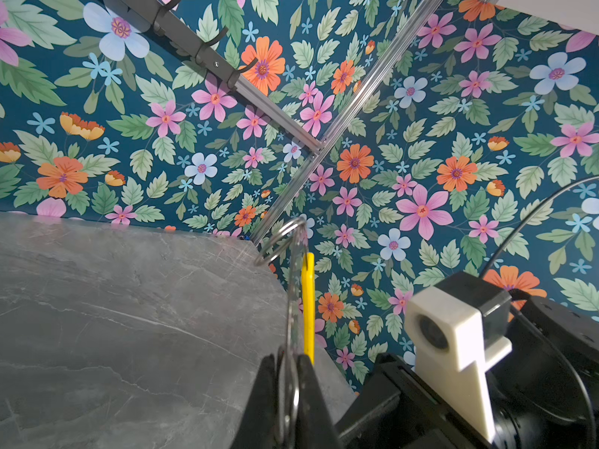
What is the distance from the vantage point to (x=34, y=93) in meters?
0.362

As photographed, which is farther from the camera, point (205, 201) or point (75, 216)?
point (205, 201)

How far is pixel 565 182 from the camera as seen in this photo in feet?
1.879

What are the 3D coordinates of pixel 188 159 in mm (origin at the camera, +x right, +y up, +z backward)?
(-270, 147, -597)

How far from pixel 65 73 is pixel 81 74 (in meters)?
0.020

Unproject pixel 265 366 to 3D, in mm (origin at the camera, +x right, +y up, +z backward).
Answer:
(-11, -41, -76)

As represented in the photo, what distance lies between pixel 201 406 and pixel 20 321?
27.5cm

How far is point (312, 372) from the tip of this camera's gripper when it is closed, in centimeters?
1.7

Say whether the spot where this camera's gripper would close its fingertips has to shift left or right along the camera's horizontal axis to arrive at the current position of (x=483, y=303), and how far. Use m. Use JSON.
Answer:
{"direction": "right", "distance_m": 0.102}

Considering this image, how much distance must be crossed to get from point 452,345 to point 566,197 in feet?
2.202

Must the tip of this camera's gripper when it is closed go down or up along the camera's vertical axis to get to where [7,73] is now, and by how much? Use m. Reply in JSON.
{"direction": "up", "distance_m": 0.251}

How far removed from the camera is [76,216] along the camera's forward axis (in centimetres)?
50.5

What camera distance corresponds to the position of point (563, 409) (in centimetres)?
16.8

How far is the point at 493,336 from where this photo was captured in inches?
5.59

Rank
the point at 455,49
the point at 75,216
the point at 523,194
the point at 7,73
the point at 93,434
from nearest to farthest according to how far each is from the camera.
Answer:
the point at 93,434 < the point at 7,73 < the point at 75,216 < the point at 523,194 < the point at 455,49

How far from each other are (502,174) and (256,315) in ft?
2.262

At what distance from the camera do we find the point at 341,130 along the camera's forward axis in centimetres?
85.2

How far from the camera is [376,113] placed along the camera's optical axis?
809mm

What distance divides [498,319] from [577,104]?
28.40 inches

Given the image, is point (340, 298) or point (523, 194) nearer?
point (523, 194)

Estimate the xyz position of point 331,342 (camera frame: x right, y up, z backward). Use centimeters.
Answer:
(9.9, -35.3, -80.2)

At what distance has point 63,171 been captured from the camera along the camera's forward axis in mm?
444

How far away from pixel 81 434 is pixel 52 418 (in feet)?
0.121

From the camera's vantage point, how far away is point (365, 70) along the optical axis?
0.783 meters

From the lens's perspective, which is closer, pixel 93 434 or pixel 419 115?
pixel 93 434

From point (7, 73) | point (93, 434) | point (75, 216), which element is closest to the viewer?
point (93, 434)

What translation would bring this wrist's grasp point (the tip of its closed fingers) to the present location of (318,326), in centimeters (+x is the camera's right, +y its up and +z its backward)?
(6.5, -26.4, -73.7)
